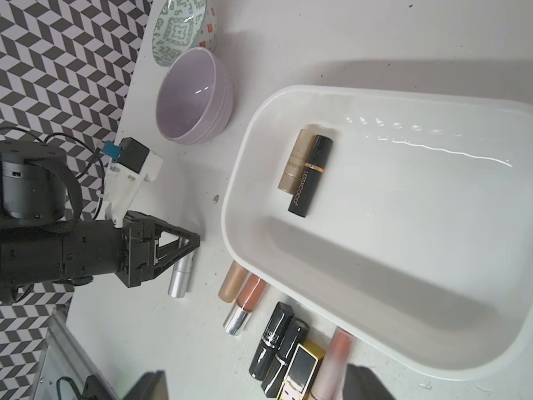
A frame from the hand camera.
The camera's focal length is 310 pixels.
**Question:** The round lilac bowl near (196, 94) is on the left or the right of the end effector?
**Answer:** My answer: left.

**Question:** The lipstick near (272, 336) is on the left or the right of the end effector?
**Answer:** My answer: right.

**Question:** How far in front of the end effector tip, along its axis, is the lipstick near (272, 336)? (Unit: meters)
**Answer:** 0.16 meters along the approach axis.

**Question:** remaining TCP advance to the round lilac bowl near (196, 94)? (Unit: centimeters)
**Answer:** 40 centimeters in the pointing direction.

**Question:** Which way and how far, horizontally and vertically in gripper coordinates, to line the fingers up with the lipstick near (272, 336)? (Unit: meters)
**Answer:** Shift 0.03 meters to the right and 0.16 meters down.

